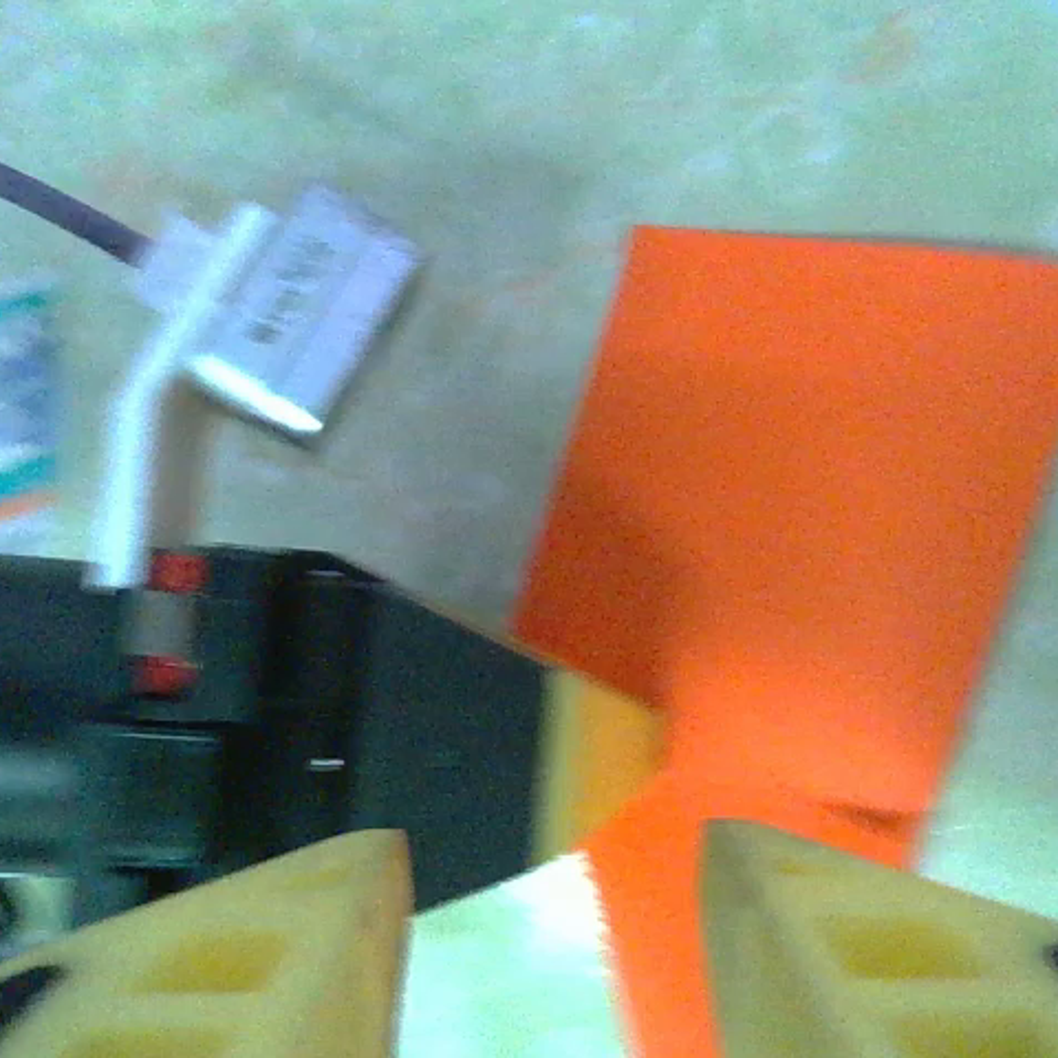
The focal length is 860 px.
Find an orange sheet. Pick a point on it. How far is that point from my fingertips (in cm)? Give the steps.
Where the fingertips would meet: at (553, 866), depth ≈ 9.3 cm
Orange sheet: at (823, 424), depth ≈ 16.9 cm
Forward = object depth - fingertip depth = 16.9 - 9.3 = 7.6 cm
Right of the fingertips ≈ 5.5 cm
Down from the fingertips ≈ -5.7 cm
Distance = sqrt(forward^2 + right^2 + down^2) = sqrt(7.6^2 + 5.5^2 + (-5.7)^2) = 11.0 cm
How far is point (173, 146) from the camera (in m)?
0.31
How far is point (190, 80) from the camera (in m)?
0.31
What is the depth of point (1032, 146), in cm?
15.4
